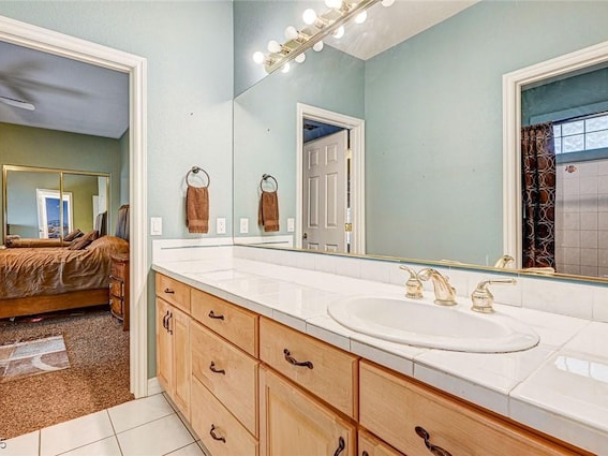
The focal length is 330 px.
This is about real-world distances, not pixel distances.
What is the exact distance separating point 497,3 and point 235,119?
170 cm

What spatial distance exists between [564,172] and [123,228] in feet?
16.7

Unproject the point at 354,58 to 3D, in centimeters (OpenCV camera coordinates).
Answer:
(24, -80, 158)

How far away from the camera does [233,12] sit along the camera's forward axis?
2380 mm

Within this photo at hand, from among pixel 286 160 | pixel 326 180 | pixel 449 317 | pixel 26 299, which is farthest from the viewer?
pixel 26 299

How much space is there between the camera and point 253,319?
3.61 feet

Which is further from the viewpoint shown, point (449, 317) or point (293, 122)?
point (293, 122)

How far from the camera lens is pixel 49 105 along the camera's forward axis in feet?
13.2

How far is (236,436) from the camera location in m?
1.18

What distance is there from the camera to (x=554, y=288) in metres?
0.95

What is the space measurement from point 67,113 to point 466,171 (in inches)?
201

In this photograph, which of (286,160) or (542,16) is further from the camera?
(286,160)

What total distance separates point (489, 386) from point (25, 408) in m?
2.43

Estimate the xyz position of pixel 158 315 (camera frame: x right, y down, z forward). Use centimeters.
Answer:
(-90, 54, 198)

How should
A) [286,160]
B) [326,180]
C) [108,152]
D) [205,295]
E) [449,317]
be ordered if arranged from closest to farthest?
[449,317]
[205,295]
[326,180]
[286,160]
[108,152]

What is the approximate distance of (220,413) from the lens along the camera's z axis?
1288mm

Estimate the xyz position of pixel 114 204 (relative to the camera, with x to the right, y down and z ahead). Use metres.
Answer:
(-3.25, -0.40, 5.46)

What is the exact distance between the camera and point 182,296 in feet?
5.32

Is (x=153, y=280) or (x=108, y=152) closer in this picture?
(x=153, y=280)

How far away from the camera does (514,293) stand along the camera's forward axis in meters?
1.02

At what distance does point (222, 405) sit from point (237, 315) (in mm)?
394

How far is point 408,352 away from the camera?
26.1 inches

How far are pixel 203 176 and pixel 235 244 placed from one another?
525mm
